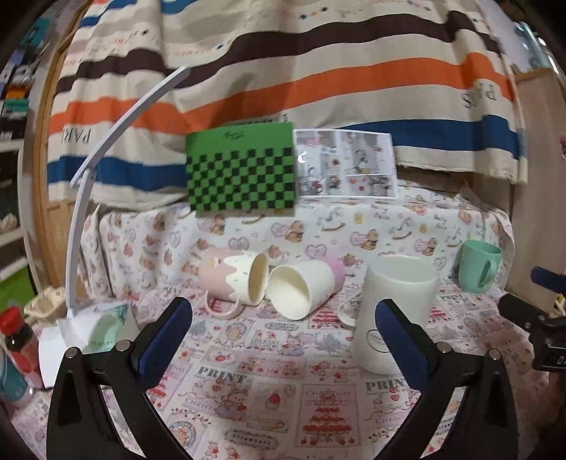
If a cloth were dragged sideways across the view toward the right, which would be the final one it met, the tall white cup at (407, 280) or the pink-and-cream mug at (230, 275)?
the tall white cup
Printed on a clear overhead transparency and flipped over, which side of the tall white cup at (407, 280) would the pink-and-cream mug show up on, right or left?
right
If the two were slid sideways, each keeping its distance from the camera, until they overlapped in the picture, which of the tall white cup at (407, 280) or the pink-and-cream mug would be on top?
the tall white cup
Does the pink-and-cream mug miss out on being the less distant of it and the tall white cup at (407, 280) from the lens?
yes
